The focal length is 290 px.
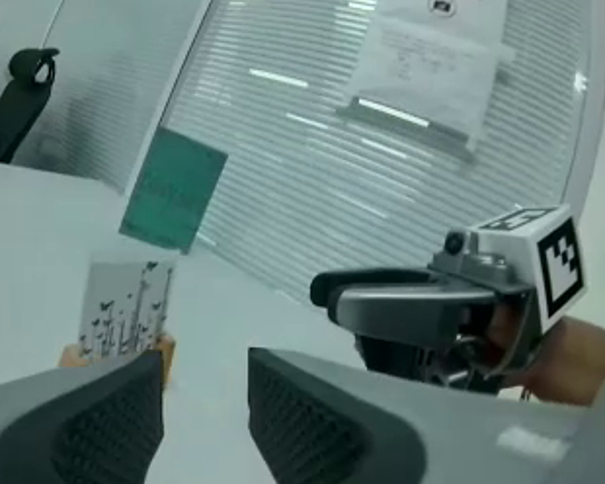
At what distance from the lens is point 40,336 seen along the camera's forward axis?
225mm

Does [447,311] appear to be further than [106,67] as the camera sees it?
No

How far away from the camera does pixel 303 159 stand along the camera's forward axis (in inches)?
28.77

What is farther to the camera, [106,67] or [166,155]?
[106,67]

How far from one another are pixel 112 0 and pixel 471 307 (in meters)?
1.586

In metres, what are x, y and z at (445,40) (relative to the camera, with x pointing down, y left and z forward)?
(-0.460, -0.370, 0.613)

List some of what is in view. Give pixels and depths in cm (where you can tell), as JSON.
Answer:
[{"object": "glass wall", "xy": [237, 41]}, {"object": "paper sheet", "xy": [430, 47], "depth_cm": 62.3}]

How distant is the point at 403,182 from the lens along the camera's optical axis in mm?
685

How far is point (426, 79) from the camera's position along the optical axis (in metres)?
0.634

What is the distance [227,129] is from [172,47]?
40.5 centimetres

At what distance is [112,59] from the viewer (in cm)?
87.5

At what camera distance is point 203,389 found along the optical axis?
0.303 m

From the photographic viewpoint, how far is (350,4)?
66.5cm

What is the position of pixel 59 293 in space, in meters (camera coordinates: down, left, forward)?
(0.078, 0.306, 0.296)

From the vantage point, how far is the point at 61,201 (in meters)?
0.535

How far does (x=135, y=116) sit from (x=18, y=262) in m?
0.759

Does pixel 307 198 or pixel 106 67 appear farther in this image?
pixel 106 67

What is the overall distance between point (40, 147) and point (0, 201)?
103.4 cm
